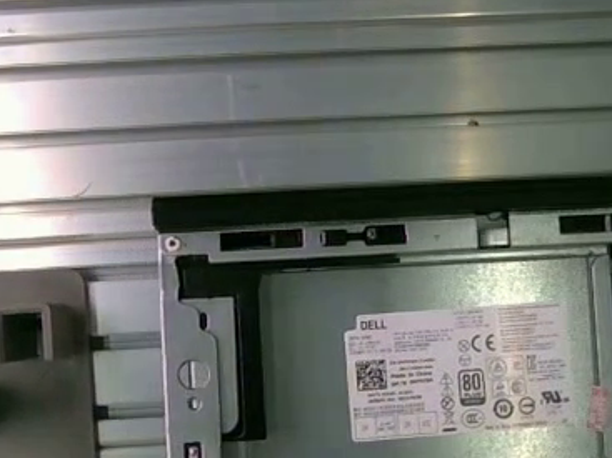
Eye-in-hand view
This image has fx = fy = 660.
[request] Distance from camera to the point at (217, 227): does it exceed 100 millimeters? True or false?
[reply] True.
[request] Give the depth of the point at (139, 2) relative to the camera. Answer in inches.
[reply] ~15.4 inches.
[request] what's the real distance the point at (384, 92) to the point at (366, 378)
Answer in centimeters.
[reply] ~22.5 centimeters.
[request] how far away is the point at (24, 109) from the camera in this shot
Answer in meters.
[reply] ~0.375 meters.
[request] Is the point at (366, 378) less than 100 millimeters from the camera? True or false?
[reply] False.
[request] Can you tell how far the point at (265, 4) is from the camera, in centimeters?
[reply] ~40.1 centimeters.
